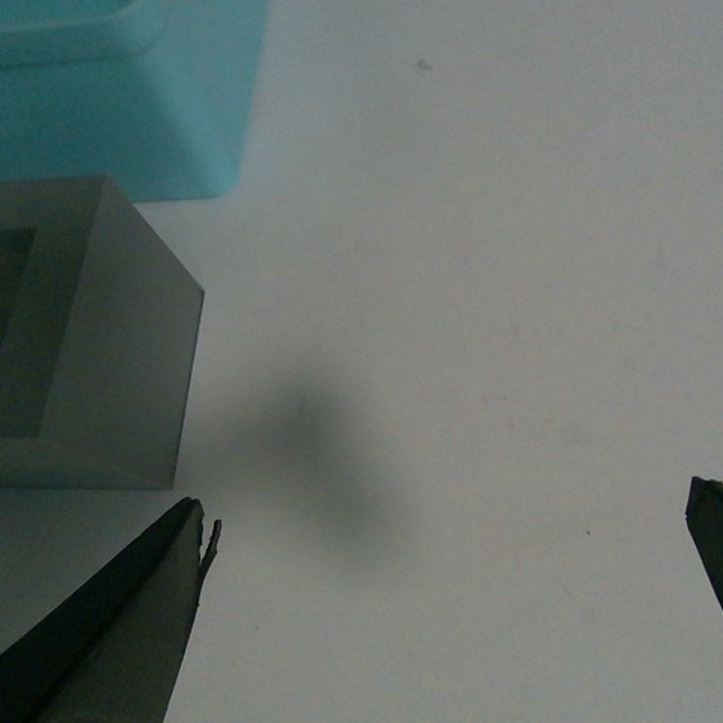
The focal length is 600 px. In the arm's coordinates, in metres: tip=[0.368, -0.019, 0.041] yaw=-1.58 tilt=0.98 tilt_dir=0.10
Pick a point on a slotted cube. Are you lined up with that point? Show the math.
Slotted cube: pixel (33, 353)
Spot straight below the gripper: (446, 586)
Error right in the picture ≈ -0.118 m
Error up in the picture ≈ 0.056 m
Picture right, in the arm's axes = (cos(yaw), sin(yaw)) = (cos(-1.58), sin(-1.58)) = (-0.009, -1.000)
Picture up, in the arm's axes = (-sin(yaw), cos(yaw)) = (1.000, -0.009)
Move = error right × picture right + error up × picture up = -0.118 × (-0.009, -1.000) + 0.056 × (1.000, -0.009) = (0.057, 0.117) m
Target = tip + move = (0.368, -0.019) + (0.057, 0.117) = (0.425, 0.098) m
Distance to move = √(0.057² + 0.117²) = 0.130 m
Lined up (within 0.02 m)? 0.130 ≥ 0.02, so no
